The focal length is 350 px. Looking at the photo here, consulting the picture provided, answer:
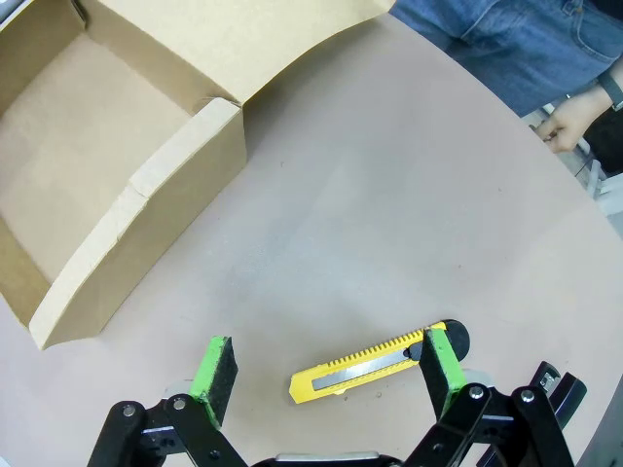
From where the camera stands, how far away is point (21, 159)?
0.240m

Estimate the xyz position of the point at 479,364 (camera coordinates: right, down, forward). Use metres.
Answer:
(0.143, 0.107, 0.263)

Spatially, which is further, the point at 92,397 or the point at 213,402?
the point at 92,397

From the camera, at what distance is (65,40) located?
0.247 meters

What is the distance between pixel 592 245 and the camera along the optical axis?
30.2 cm

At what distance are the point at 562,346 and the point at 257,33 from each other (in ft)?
1.254

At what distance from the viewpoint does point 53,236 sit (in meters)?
0.235

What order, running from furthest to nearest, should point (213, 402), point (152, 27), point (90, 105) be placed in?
point (90, 105)
point (152, 27)
point (213, 402)

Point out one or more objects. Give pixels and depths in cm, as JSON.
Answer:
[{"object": "knife", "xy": [375, 363], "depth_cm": 25.2}]

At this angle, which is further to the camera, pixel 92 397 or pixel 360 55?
pixel 360 55

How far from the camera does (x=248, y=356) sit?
24.3cm

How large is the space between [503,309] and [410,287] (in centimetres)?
9.6

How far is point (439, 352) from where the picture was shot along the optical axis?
114mm

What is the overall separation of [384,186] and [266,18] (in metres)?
0.157

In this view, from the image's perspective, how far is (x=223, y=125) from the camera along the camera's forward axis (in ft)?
0.595

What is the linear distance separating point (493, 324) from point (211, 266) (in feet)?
0.781

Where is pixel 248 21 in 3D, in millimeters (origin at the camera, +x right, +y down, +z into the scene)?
(-42, -142, 196)

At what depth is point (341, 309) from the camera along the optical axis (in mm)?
256
